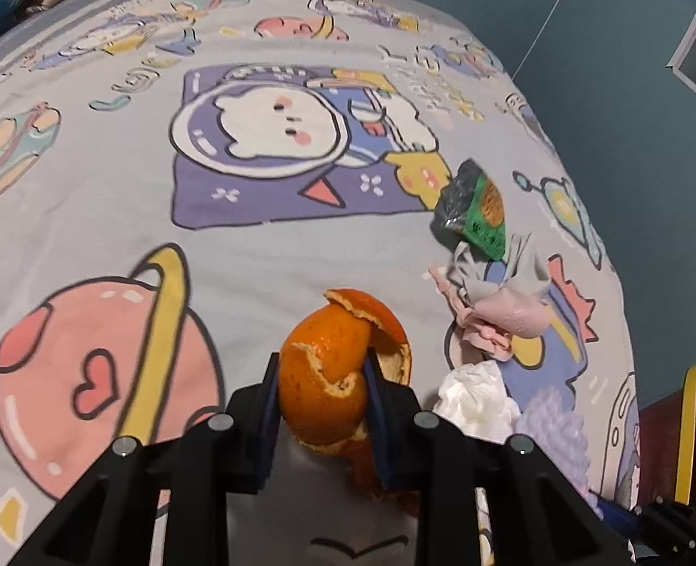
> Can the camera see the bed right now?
yep
